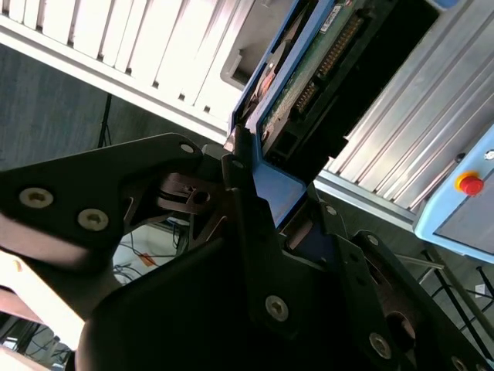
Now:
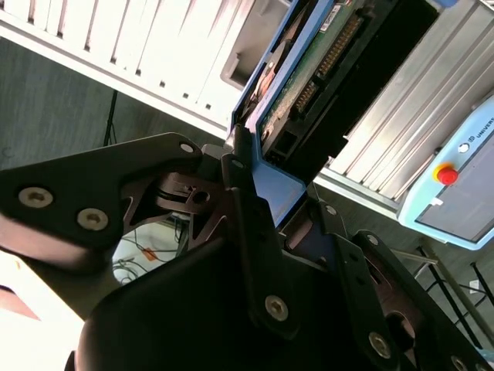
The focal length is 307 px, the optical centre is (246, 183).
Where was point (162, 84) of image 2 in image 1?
[155, 84]
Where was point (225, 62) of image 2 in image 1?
[225, 60]
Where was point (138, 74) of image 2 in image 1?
[128, 73]
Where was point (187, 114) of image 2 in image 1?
[183, 117]
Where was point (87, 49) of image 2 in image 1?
[70, 45]
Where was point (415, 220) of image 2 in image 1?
[434, 233]
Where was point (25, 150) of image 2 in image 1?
[17, 153]
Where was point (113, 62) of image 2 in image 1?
[100, 59]
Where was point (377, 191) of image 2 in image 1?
[392, 200]
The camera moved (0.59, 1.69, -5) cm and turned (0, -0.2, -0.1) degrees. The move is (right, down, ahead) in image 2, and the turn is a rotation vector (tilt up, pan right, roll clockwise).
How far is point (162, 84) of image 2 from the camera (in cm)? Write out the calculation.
Same point in image 1: (155, 84)
Lens distortion: small
Corrected for the turn = (155, 84) rotated by (0, 0.2, 0.1) degrees = (156, 84)
Parallax in x = 156 - 162 = -6 px, too small to triangulate
Estimated depth ≈ 48.7 cm
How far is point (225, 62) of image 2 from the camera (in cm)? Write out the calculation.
Same point in image 1: (225, 60)
Lens distortion: small
Corrected for the turn = (225, 60) rotated by (0, 0.2, 0.1) degrees = (226, 60)
Parallax in y = 60 - 62 = -2 px, too small to triangulate
Estimated depth ≈ 46.0 cm
